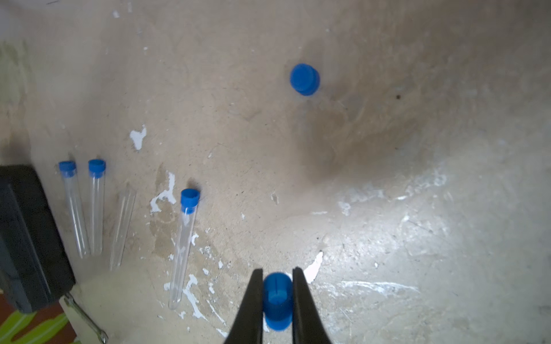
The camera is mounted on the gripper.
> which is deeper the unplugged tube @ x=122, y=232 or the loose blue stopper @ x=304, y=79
the unplugged tube
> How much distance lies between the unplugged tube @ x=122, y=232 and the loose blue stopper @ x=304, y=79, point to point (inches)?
12.2 inches
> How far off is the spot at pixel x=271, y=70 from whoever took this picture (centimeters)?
13.6 centimeters
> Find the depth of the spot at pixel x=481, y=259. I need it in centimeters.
11.0 centimeters
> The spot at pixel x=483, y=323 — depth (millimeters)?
117 millimeters
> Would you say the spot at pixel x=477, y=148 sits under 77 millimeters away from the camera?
no
